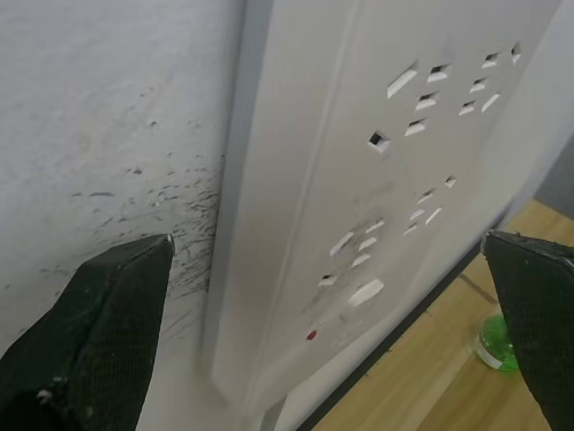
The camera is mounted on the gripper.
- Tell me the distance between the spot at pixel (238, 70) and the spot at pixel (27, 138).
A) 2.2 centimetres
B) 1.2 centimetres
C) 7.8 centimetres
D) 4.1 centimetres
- D) 4.1 centimetres
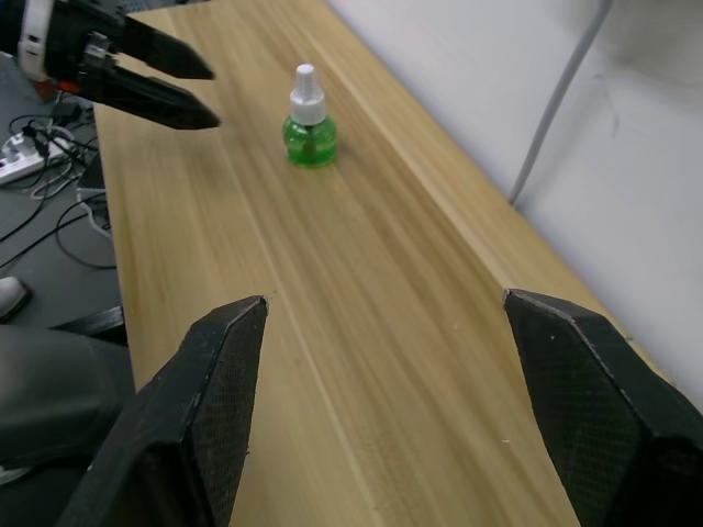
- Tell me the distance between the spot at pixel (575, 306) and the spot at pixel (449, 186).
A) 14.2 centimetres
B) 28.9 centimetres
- B) 28.9 centimetres
